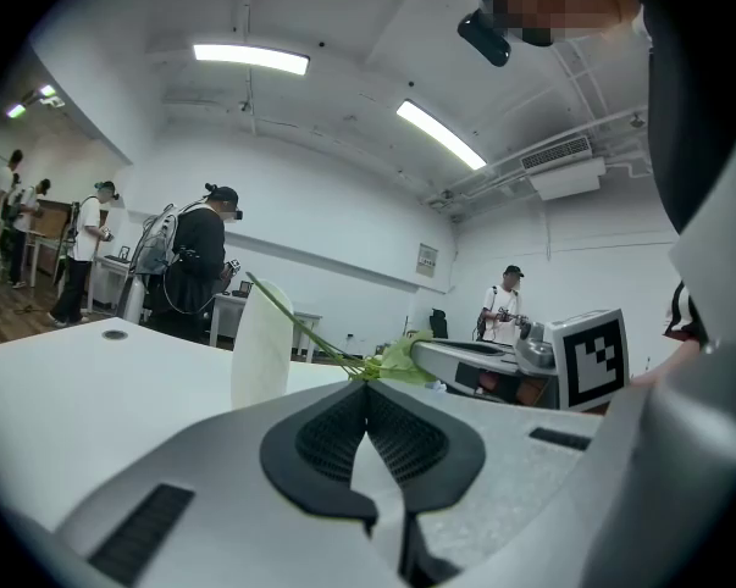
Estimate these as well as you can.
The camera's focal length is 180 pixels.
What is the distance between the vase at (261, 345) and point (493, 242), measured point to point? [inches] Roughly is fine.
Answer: 139 in.
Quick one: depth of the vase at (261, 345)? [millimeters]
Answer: 184 mm.
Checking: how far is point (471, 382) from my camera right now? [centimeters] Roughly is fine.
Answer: 13 cm.
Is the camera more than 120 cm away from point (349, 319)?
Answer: Yes.
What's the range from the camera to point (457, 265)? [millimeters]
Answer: 3368 mm.
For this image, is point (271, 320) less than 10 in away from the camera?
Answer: Yes.
